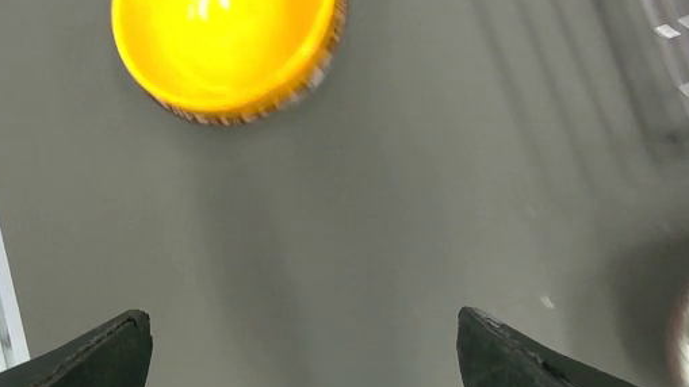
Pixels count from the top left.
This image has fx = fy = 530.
How far ahead, along the approach direction, is the glossy round orange bowl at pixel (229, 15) from the gripper fingers? Round it. Spell it out. -> Twenty centimetres
Check: the glossy round orange bowl lies to the left of the end effector? -> Yes
